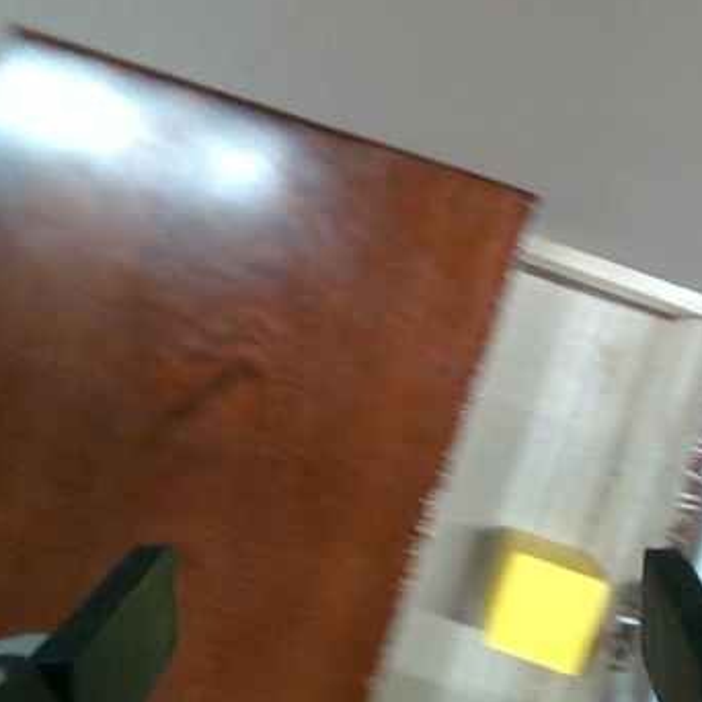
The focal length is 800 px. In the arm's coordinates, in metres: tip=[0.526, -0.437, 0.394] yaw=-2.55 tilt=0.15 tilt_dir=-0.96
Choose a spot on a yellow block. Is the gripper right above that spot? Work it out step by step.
Yellow block: at (549, 592)
Where the gripper would land: (438, 456)
Error right in the picture: about 0.052 m
Error up in the picture: about -0.076 m
Picture right, in the arm's axes = (cos(yaw), sin(yaw)) = (cos(-2.55), sin(-2.55)) = (-0.830, -0.558)
Picture up, in the arm's axes = (-sin(yaw), cos(yaw)) = (0.558, -0.830)
Move = error right * picture right + error up * picture up = 0.052 * (-0.830, -0.558) + (-0.076) * (0.558, -0.830) = (-0.086, 0.034) m
New position = tip + move = (0.526, -0.437) + (-0.086, 0.034) = (0.440, -0.403) m
Distance to move = sqrt((-0.086)^2 + 0.034^2) = 0.092 m
Lined up (within 0.02 m)? 0.092 >= 0.02, so no
